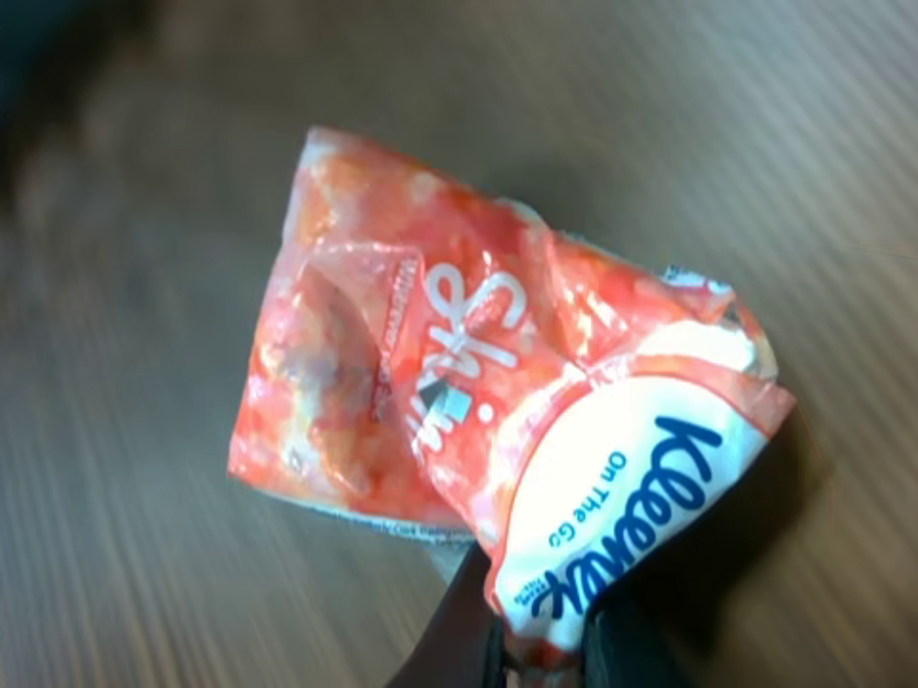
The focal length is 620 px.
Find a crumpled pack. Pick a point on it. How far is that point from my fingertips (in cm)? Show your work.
Where the fingertips would meet: at (545, 569), depth ≈ 9.5 cm
Crumpled pack: at (458, 383), depth ≈ 7.8 cm
Forward = object depth - fingertip depth = 7.8 - 9.5 = -1.7 cm
Right of the fingertips ≈ -1.1 cm
Down from the fingertips ≈ -3.0 cm
Total distance = √(forward² + right² + down²) = √((-1.7)² + (-1.1)² + (-3.0)²) = 3.6 cm
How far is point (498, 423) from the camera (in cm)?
7.6
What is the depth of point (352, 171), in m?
0.08
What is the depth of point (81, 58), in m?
0.17
